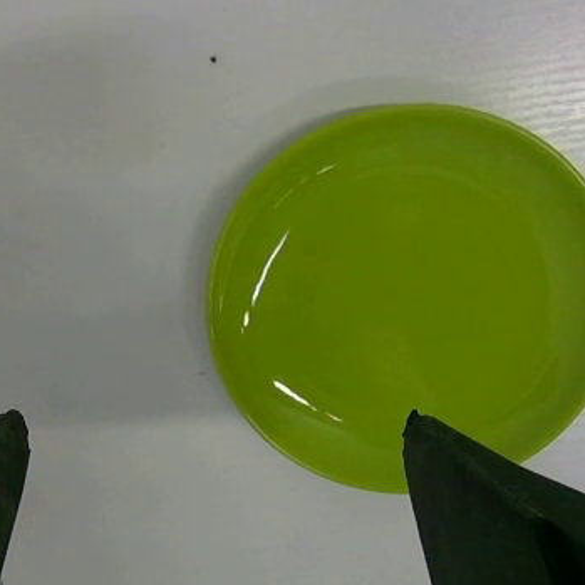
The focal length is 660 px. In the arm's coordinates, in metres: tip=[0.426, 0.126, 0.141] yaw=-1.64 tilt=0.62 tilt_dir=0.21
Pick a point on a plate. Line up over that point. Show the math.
Plate: pixel (418, 289)
Spot straight below the gripper: (282, 311)
Offset right in the image ~ 0.052 m
Offset up in the image ~ 0.010 m
Image right, in the arm's axes = (cos(yaw), sin(yaw)) = (cos(-1.64), sin(-1.64)) = (-0.069, -0.998)
Image up, in the arm's axes = (-sin(yaw), cos(yaw)) = (0.998, -0.069)
Move = offset right * image right + offset up * image up = 0.052 * (-0.069, -0.998) + 0.010 * (0.998, -0.069) = (0.006, -0.053) m
Target = tip + move = (0.426, 0.126) + (0.006, -0.053) = (0.432, 0.073) m
Length of the move = sqrt(0.006**2 + (-0.053)**2) = 0.053 m
Lined up to begin with (within 0.02 m)? 0.053 >= 0.02, so no
